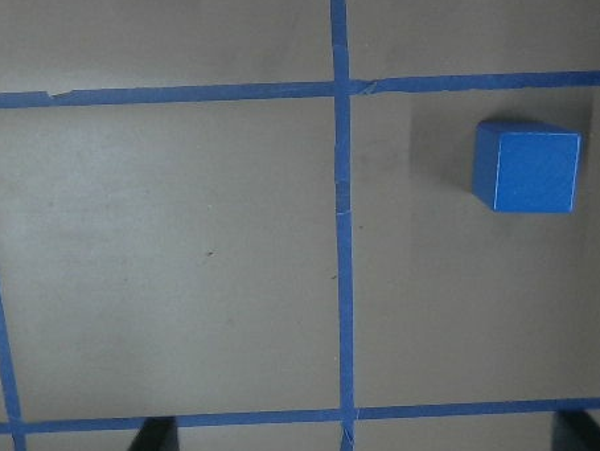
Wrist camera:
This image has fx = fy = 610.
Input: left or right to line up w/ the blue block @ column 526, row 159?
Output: right
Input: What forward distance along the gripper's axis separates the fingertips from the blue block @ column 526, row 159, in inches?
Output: ~8 inches
